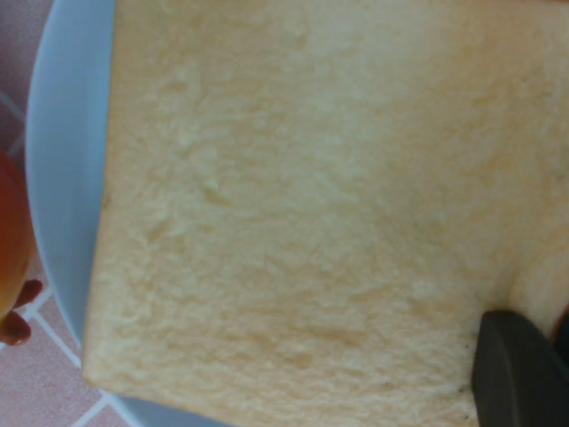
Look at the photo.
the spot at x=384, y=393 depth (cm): 11
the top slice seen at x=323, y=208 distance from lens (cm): 11
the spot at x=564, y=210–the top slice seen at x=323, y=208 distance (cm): 5
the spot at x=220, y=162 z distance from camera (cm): 11
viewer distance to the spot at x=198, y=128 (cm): 11
